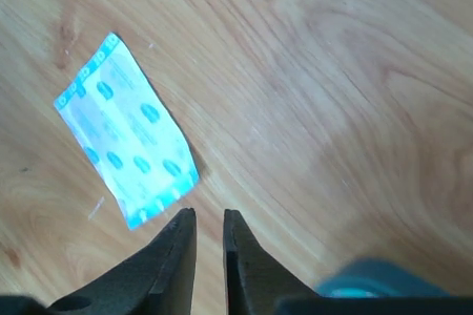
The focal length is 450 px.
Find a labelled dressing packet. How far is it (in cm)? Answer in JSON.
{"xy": [108, 106], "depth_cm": 24.3}
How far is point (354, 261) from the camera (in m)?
0.197
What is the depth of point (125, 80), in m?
0.233
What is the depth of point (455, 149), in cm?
16.6
